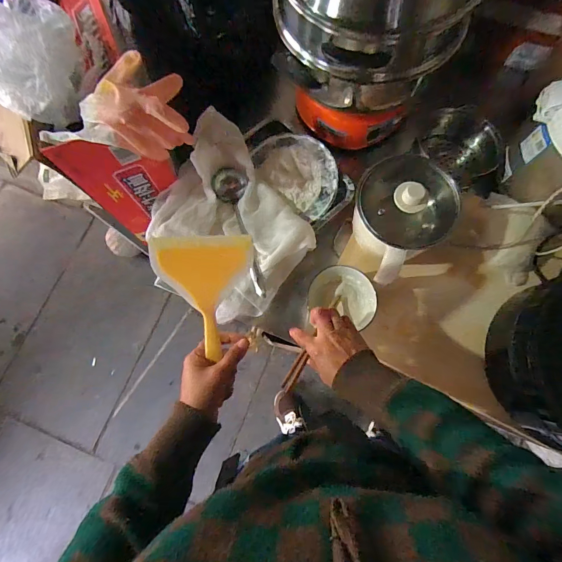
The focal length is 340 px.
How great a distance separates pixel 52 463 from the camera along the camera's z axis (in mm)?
1279

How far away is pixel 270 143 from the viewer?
705 mm

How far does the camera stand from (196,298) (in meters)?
0.40

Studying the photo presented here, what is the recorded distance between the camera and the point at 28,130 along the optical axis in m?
0.50

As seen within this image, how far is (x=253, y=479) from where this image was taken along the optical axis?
0.28 metres

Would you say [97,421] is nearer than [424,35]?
No

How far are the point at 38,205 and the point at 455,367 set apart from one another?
1.75 metres

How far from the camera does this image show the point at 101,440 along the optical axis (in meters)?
1.31

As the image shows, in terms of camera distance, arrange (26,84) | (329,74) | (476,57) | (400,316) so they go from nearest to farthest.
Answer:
(26,84) → (329,74) → (400,316) → (476,57)

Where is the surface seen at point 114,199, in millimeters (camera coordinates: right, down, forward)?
(-318, -157, 645)

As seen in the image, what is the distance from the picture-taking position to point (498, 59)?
0.72 meters

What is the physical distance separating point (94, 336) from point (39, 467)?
50.5 cm

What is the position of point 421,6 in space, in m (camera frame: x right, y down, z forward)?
(0.207, -0.404, 0.497)

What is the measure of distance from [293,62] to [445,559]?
0.67 metres

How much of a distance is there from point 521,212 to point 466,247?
10.4 centimetres

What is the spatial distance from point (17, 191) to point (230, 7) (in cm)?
133.1

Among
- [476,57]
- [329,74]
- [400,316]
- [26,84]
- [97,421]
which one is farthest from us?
[97,421]

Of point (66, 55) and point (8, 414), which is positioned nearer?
point (66, 55)

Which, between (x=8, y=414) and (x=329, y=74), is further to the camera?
(x=8, y=414)

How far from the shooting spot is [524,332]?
0.54 metres

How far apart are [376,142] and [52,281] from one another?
1530 mm

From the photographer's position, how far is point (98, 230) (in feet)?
4.54

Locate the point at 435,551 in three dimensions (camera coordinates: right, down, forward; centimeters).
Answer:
(9.7, 17.0, 21.2)
